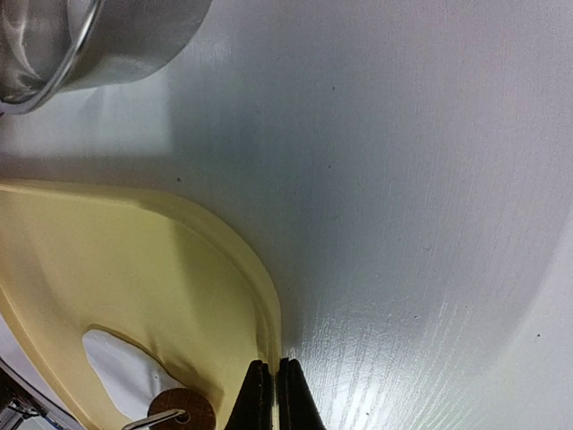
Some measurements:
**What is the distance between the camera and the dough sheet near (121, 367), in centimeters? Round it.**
13 centimeters

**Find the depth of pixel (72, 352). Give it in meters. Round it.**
0.16 meters

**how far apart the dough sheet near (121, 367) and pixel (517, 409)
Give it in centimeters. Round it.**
19 centimeters

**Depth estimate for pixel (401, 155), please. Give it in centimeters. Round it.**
6 centimeters

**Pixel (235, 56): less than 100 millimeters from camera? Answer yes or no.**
yes

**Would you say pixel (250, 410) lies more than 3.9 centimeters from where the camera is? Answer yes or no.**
yes

